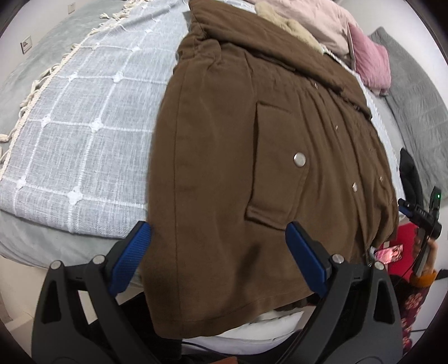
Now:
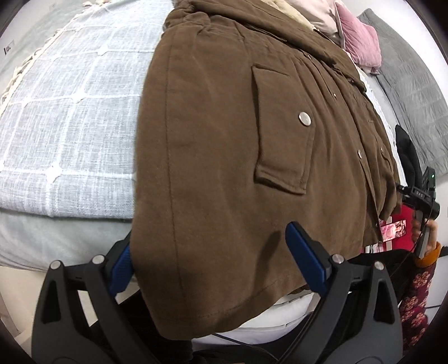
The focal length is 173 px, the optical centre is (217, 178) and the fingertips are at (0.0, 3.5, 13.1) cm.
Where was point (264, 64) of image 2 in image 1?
[268, 100]
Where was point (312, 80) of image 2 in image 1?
[314, 113]
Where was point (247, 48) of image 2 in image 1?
[254, 83]
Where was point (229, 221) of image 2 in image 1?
[220, 251]
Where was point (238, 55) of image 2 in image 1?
[244, 91]
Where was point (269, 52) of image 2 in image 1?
[275, 86]
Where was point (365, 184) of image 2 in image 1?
[355, 217]
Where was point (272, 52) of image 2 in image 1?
[278, 86]
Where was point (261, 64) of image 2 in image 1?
[265, 101]
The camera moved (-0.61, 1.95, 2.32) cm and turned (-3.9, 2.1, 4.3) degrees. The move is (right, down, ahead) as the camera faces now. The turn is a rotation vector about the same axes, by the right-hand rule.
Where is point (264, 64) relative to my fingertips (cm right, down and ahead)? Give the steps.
Match in image 1: (268, 100)
Lens distortion: too large to triangulate
Estimated depth ≈ 15.8 cm
Right of the camera ≈ 5.2 cm
Down from the camera ≈ -12.8 cm
From the fingertips = (right, down, depth) - fingertips = (5.2, -12.8, 15.8) - (0.0, 3.5, 13.1) = (5.2, -16.3, 2.7) cm
Between the fingers? no
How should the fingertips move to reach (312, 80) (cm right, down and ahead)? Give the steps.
Match in image 1: (314, 113)
Lens distortion: too large to triangulate
Estimated depth ≈ 18.9 cm
Right of the camera ≈ 13.4 cm
Down from the camera ≈ -13.9 cm
From the fingertips = (right, down, depth) - fingertips = (13.4, -13.9, 18.9) - (0.0, 3.5, 13.1) = (13.4, -17.4, 5.8) cm
Between the fingers? no
